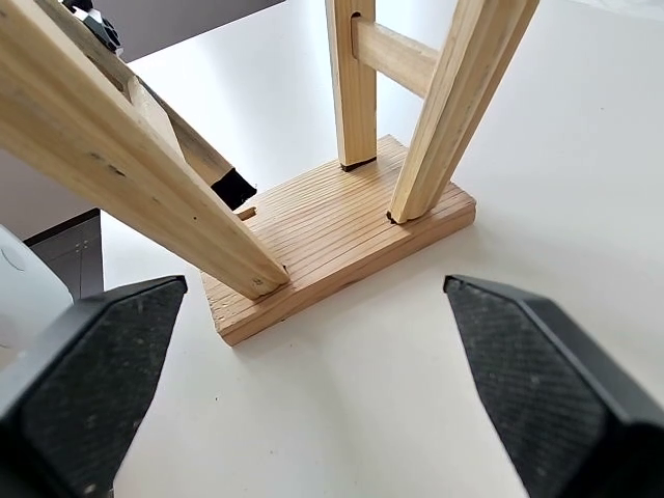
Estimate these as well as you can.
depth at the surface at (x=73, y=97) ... 3.9 inches
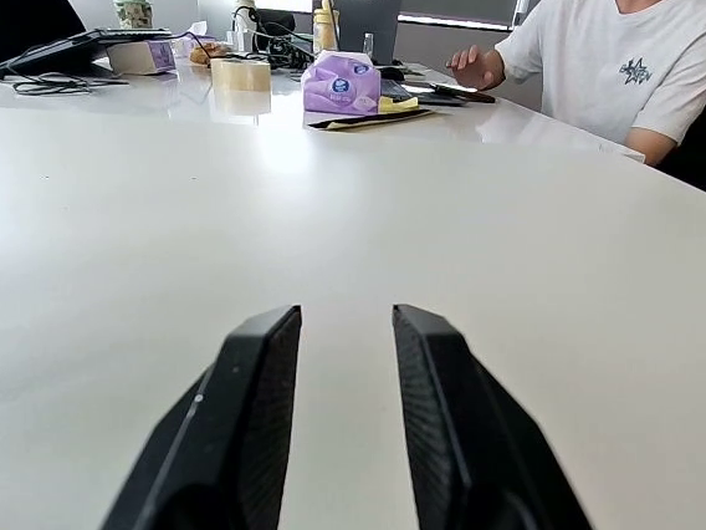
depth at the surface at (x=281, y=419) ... 3.0 inches
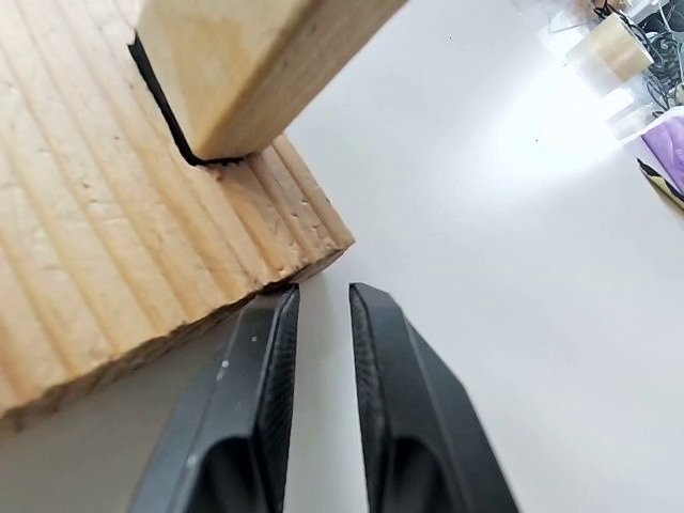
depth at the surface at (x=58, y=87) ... 3.0 inches
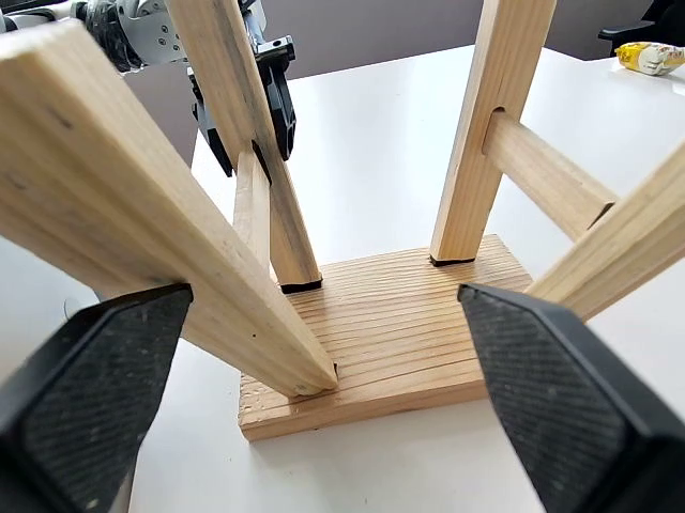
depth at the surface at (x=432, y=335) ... 9.0 inches
